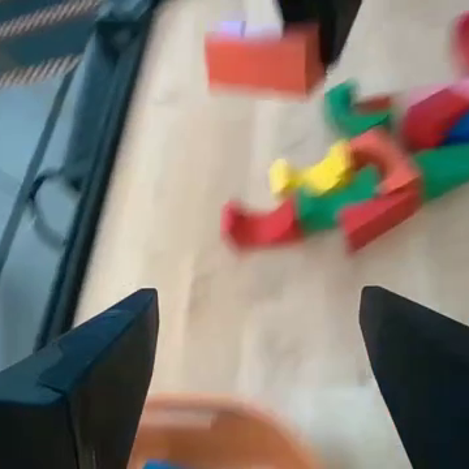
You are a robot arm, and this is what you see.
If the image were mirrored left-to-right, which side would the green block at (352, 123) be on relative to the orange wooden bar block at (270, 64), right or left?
left

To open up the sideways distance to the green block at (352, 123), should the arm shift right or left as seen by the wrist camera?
left

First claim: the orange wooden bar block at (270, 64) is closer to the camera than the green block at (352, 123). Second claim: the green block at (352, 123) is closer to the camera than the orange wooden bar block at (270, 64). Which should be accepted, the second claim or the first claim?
the first claim

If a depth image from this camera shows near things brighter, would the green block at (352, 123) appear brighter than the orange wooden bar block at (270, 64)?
no

